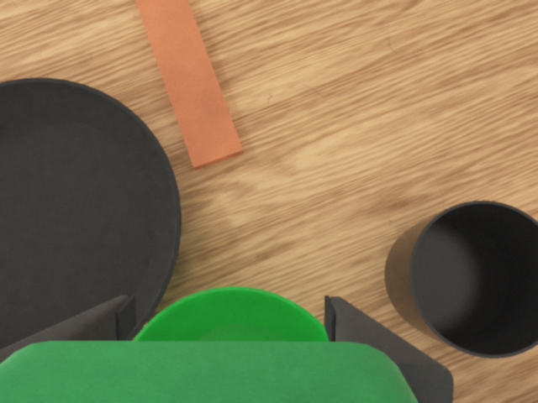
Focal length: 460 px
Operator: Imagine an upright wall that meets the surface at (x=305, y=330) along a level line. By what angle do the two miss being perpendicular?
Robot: 61 degrees.
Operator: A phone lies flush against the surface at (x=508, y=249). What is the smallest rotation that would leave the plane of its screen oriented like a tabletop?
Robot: 88 degrees.
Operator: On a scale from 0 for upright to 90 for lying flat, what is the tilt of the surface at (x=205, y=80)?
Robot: 90 degrees.
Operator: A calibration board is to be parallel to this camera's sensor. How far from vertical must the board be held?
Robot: 81 degrees.
